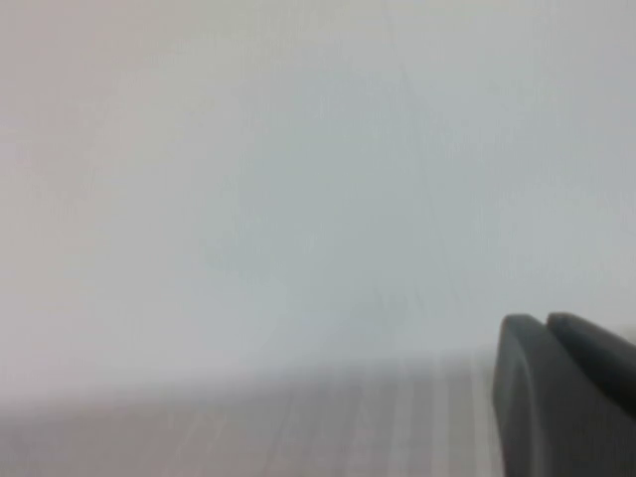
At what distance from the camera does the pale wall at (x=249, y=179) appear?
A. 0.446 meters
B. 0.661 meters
B
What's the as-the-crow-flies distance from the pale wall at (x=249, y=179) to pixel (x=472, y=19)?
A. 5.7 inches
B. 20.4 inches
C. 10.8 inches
C
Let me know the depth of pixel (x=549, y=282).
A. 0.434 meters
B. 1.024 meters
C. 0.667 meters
C
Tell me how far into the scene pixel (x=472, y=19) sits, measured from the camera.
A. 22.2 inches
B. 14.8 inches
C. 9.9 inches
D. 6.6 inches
A
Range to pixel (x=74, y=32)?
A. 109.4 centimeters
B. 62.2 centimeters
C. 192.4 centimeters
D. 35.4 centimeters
B
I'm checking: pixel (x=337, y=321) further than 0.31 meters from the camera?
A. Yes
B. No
A
